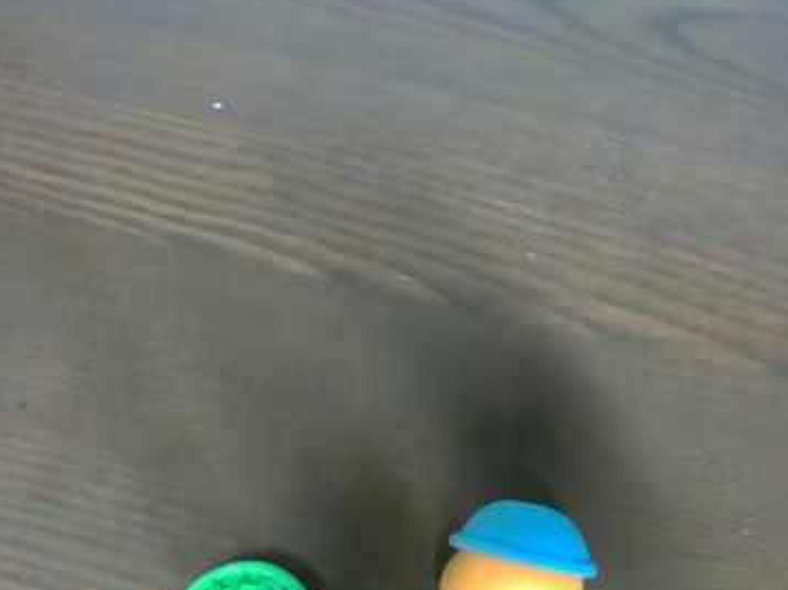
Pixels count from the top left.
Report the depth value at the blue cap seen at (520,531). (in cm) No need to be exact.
25 centimeters
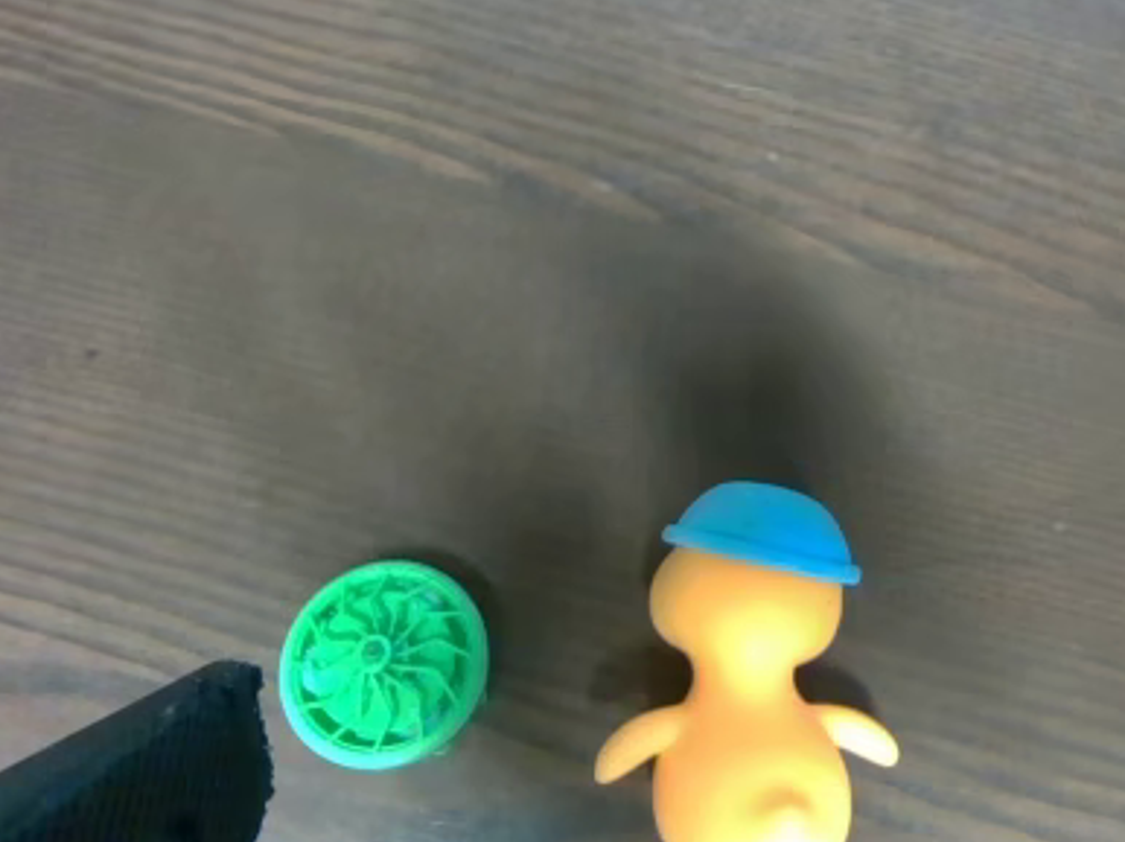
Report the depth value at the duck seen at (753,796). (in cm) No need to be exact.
22 centimeters
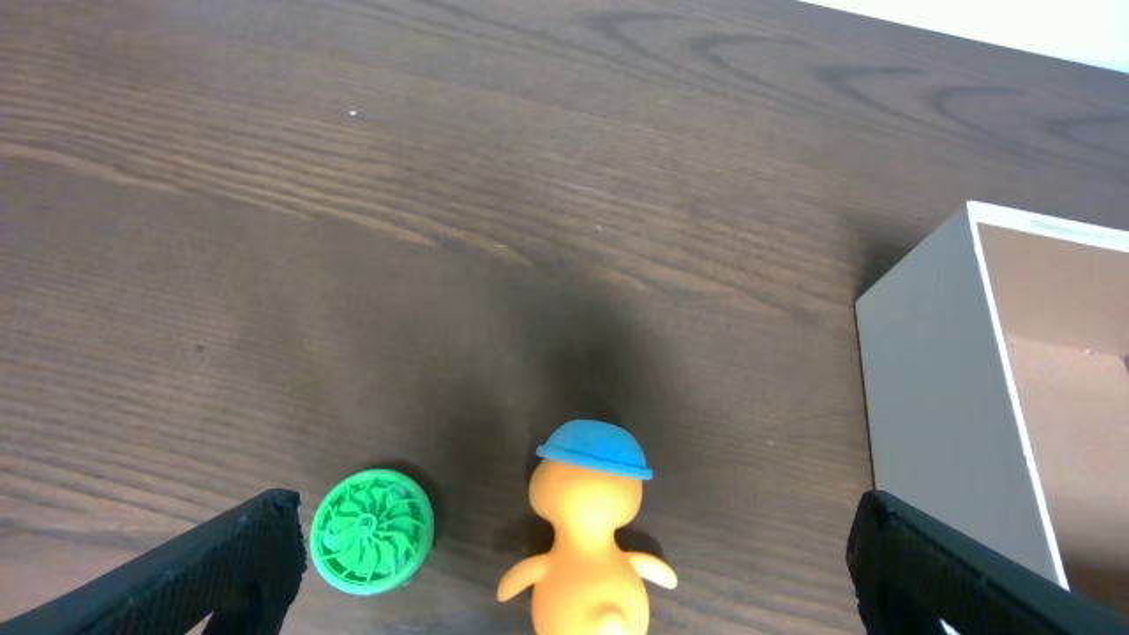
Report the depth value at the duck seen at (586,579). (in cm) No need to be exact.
23 centimeters
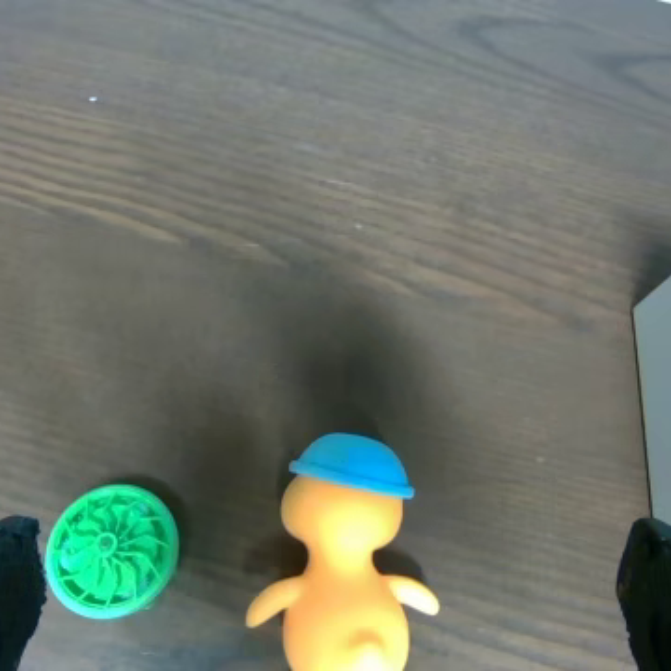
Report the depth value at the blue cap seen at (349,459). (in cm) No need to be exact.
25 centimeters
